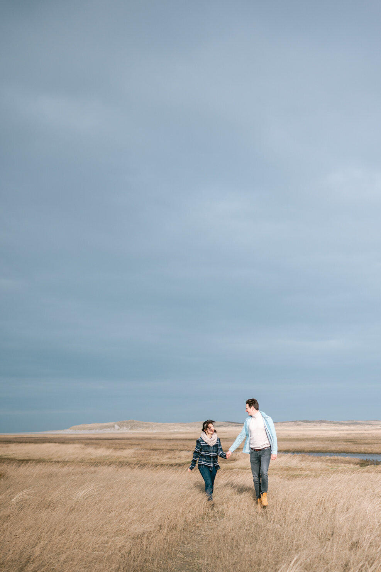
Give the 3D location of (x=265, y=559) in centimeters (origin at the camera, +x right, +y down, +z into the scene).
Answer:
(114, 420, 668)

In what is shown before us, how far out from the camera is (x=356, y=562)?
6342 millimetres

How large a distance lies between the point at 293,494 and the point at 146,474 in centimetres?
777

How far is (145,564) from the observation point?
695 cm

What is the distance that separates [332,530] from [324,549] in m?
1.62

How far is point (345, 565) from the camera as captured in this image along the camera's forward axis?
6405 mm

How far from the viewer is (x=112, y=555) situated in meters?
7.05

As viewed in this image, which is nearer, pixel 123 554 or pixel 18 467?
pixel 123 554

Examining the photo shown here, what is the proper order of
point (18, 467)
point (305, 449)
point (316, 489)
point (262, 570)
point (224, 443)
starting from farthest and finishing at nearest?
point (224, 443)
point (305, 449)
point (18, 467)
point (316, 489)
point (262, 570)

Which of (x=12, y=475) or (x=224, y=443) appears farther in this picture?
(x=224, y=443)

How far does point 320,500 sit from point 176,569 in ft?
20.7

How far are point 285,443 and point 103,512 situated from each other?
60.1m

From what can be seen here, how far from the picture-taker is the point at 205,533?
926cm

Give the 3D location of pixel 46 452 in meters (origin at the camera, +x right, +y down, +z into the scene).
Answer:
(-13.42, 15.83, 41.56)

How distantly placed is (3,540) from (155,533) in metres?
2.86

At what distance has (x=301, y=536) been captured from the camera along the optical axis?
26.1 ft

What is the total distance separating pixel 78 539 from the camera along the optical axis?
7794mm

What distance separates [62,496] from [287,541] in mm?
7186

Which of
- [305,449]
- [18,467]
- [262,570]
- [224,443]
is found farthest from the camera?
[224,443]

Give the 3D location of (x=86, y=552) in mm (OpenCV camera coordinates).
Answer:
(-1671, 4339, 7146)

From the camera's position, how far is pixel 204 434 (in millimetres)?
12801

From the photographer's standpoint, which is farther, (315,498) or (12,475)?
(12,475)

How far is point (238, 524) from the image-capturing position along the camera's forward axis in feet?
30.7
